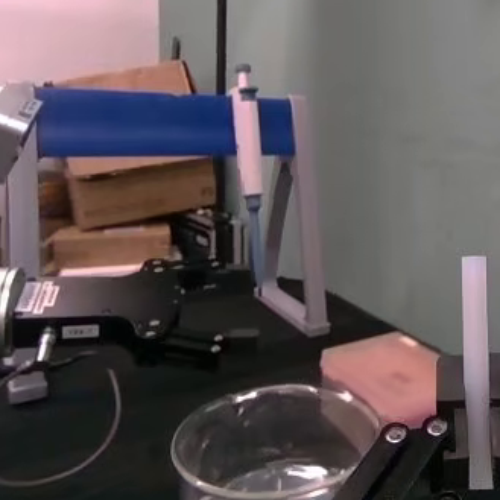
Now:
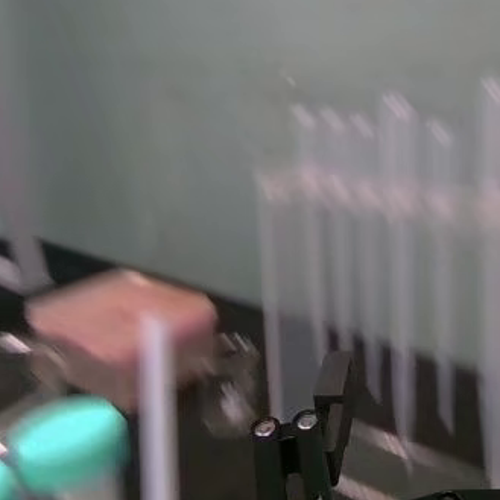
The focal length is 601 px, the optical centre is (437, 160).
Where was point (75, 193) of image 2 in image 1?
[341, 247]
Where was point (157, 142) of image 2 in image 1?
[417, 209]
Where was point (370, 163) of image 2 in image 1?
out of view
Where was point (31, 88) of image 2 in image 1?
[319, 152]
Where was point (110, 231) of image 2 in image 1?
[365, 286]
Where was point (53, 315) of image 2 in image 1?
[339, 363]
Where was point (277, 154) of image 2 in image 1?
out of view
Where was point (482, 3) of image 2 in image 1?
out of view
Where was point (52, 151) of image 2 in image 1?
[328, 208]
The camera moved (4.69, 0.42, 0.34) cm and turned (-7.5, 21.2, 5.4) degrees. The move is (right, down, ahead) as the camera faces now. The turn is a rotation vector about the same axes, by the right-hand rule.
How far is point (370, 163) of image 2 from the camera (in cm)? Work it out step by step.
In image 1: out of view, so can't triangulate
Estimated depth ≈ 31.0 cm
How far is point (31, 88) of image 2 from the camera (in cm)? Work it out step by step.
In image 1: (319, 152)
Lens distortion: too large to triangulate
Estimated depth ≈ 118.9 cm
